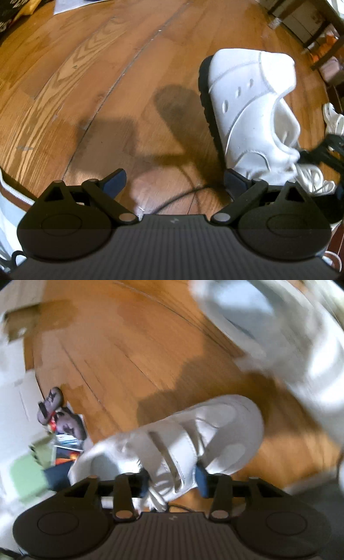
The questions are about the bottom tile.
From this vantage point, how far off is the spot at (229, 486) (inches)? About 3.0 inches.
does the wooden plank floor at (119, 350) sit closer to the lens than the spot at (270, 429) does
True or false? False.
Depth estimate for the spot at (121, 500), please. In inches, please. About 2.6 inches.
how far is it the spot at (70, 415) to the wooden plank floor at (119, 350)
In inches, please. About 19.9 inches.
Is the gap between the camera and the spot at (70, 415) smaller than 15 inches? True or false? False.
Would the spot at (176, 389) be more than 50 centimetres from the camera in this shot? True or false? False.
